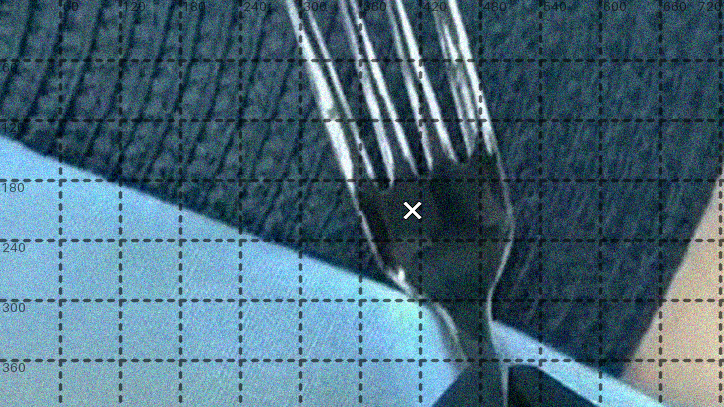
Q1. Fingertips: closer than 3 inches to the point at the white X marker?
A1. Yes.

